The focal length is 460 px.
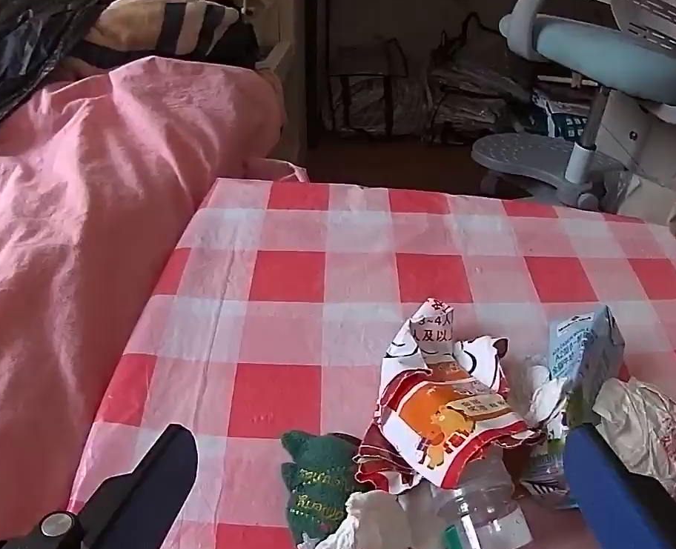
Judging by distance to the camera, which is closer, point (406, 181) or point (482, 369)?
point (482, 369)

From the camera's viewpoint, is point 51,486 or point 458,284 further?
point 458,284

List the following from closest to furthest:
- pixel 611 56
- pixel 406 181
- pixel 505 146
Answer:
1. pixel 611 56
2. pixel 505 146
3. pixel 406 181

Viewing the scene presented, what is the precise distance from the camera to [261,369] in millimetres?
289

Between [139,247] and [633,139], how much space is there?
112.5cm

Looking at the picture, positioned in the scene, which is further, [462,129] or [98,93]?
[462,129]

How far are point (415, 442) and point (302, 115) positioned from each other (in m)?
1.169

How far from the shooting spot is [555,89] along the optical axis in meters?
1.299

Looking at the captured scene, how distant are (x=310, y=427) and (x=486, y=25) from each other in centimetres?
155.3

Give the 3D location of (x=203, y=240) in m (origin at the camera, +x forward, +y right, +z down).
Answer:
(0.376, -0.114, -0.030)

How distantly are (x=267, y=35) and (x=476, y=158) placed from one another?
1.807 feet

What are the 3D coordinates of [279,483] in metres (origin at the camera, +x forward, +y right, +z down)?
(0.233, -0.034, 0.115)

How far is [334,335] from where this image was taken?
310 mm

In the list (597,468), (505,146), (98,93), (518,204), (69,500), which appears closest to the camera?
(597,468)

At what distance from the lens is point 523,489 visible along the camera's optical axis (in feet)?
0.691

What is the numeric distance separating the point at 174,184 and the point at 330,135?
103.0 centimetres

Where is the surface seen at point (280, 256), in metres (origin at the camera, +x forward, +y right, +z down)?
(0.365, -0.046, -0.014)

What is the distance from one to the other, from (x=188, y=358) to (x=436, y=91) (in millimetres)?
1263

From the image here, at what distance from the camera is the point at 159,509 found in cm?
8.7

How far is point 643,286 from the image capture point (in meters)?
0.342

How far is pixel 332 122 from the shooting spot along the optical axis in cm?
134.8

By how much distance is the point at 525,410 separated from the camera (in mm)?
238

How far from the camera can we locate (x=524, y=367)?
0.937 ft
